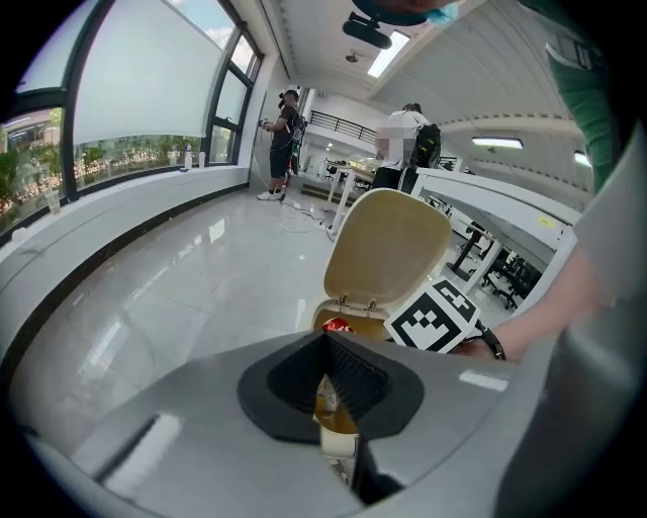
Query: I'd like to know the distance between the open lid at (x=389, y=249) and the surface at (x=397, y=294).
1) 0.6 inches 2) 4.9 inches 3) 1.2 inches 4) 2.4 inches
Result: 2
Query: Please estimate how far the surface at (x=291, y=200) lies from the surface at (x=299, y=187).
1) 93.3 inches 2) 57.5 inches 3) 35.4 inches 4) 151.3 inches
Result: 2
Query: Need depth of the open lid at (x=389, y=249) from the camera.
1) 4.2 inches 2) 9.8 inches 3) 6.4 inches
Result: 2
Query: Quick check: how far is the surface at (x=339, y=264) from the surface at (x=437, y=304)?
1) 3.3 inches 2) 1.7 inches 3) 6.6 inches
Result: 3
